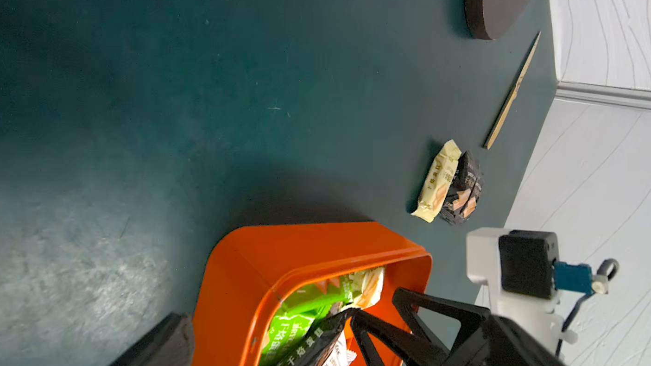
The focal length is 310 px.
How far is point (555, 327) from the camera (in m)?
0.173
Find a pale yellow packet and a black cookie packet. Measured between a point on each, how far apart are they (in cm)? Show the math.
Pale yellow packet: at (437, 182), depth ≈ 33.9 cm
Black cookie packet: at (462, 199), depth ≈ 38.6 cm
Difference across the image ≈ 5.1 cm
Depth difference = 38.6 − 33.9 = 4.7 cm
Straight-line distance = √(difference across the image² + depth difference²) = √(5.1² + 4.7²) = 6.9 cm
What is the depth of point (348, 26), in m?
0.206
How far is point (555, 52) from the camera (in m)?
0.622
